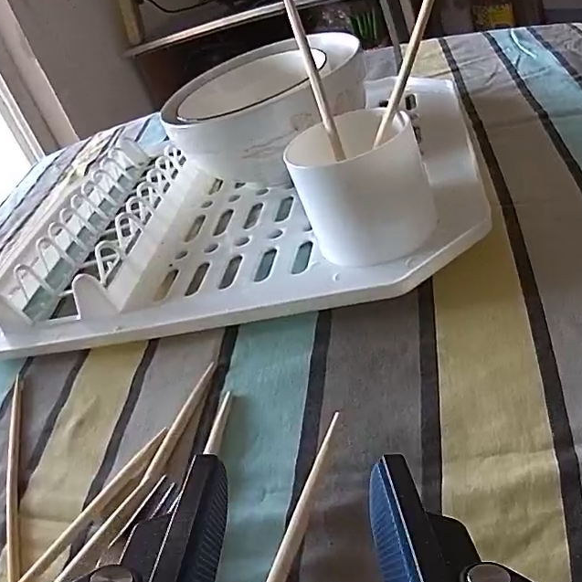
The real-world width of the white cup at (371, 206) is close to 0.062 meters.
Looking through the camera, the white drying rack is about 0.379 meters away.
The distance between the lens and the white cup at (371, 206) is 0.262 meters.
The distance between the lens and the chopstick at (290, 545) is 0.195 meters.
